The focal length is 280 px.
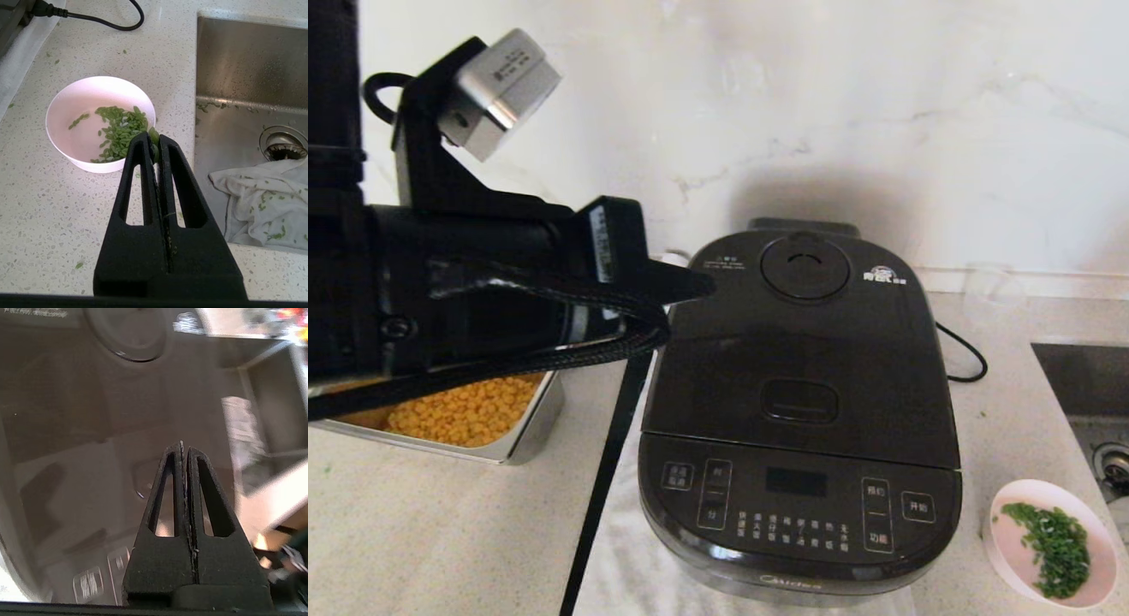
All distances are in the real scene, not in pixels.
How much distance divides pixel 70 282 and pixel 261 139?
0.49 metres

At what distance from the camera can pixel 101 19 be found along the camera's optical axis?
1.410 ft

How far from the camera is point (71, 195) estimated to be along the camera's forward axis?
0.947 feet

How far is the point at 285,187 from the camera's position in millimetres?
513

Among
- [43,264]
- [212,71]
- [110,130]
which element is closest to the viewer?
[43,264]

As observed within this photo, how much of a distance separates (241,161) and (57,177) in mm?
394

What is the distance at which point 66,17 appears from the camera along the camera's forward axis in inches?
17.28

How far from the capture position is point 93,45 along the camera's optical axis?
16.31 inches

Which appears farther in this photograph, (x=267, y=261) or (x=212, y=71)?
(x=212, y=71)

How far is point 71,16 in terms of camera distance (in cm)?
42.3

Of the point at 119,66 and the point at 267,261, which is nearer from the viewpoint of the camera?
the point at 267,261

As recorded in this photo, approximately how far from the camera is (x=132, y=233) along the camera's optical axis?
0.08 meters

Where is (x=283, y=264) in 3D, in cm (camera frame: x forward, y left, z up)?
(27.9, -12.5, -10.8)

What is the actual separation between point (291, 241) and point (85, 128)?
1.234 ft

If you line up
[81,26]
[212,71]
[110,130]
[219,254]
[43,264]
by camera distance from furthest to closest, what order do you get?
[212,71]
[81,26]
[110,130]
[43,264]
[219,254]

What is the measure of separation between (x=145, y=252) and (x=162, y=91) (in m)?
0.32

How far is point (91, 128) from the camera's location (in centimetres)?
32.5

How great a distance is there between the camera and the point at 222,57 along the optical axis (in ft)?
1.83

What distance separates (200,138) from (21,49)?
1.238 ft

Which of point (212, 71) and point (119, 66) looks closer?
point (119, 66)

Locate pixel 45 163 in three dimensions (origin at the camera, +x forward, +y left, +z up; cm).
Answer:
(30.3, 12.4, -1.1)

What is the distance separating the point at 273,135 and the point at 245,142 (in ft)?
0.21

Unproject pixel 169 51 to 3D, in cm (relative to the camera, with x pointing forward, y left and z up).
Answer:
(42.0, -2.2, 15.5)
